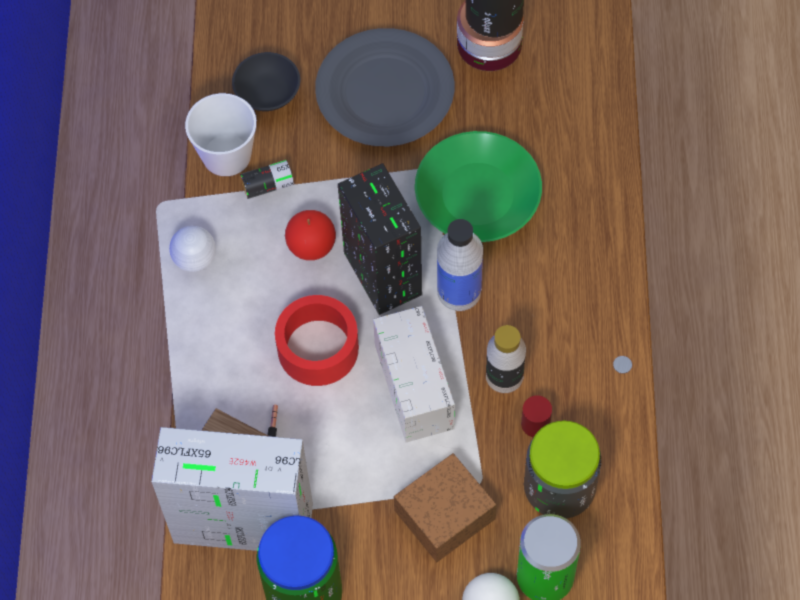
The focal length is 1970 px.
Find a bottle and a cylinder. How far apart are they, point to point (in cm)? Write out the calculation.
Bottle: pixel (459, 266), depth ≈ 231.8 cm
Cylinder: pixel (535, 414), depth ≈ 230.8 cm
Gap across the image ≈ 19.5 cm
Depth gap = 231.8 - 230.8 = 1.0 cm
Straight-line distance = sqrt(gap across the image^2 + depth gap^2) = sqrt(19.5^2 + 1.0^2) = 19.5 cm
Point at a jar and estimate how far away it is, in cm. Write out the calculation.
Position in the image: (299, 561)
Edge pixels: (257, 557), (337, 557)
Size in the image = 337 - 257 = 80 px
Actual size ≈ 8.6 cm
Depth = focal length * actual size / size in the image = 1970 * 8.6 / 80 = 211.8 cm
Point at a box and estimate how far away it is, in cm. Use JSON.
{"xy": [381, 238], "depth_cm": 226.7}
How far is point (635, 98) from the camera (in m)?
2.552
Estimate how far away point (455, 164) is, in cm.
250.5
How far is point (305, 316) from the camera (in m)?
2.400
